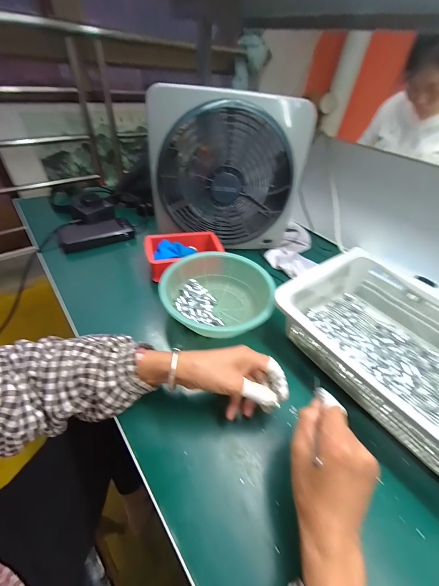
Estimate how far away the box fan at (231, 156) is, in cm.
50.4
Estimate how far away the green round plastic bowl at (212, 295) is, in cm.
42.9
